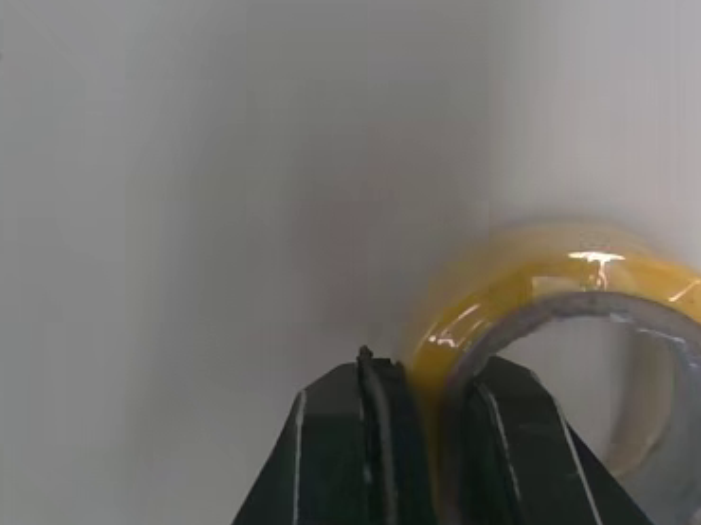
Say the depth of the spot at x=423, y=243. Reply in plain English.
The spot at x=423, y=243 lies at roughly 9.7 centimeters from the camera.
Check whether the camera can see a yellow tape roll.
yep
